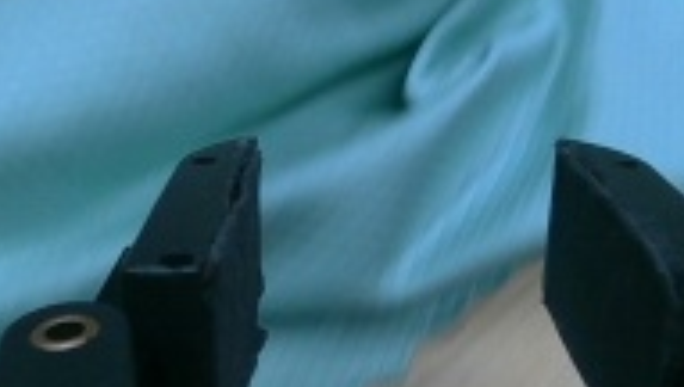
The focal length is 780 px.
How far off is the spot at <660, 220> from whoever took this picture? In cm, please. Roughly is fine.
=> Around 8 cm.
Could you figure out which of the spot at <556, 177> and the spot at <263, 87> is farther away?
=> The spot at <263, 87> is the farther one.
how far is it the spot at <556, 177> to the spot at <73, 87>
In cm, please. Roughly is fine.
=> Approximately 9 cm.
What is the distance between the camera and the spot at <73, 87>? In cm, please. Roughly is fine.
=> 14 cm or so.
